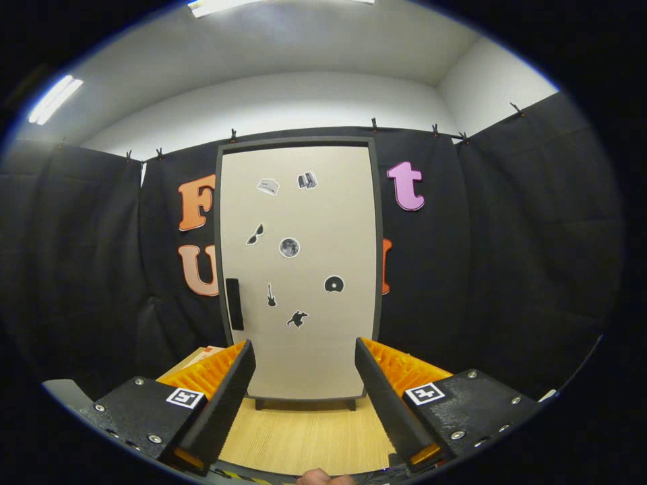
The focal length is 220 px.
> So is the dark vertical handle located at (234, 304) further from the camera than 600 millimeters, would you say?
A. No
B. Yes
A
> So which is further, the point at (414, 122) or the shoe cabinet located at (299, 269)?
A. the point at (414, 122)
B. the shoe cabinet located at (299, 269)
A
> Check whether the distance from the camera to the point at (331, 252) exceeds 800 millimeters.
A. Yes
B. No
B
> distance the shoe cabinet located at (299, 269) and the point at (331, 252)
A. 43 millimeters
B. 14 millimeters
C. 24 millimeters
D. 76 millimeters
D
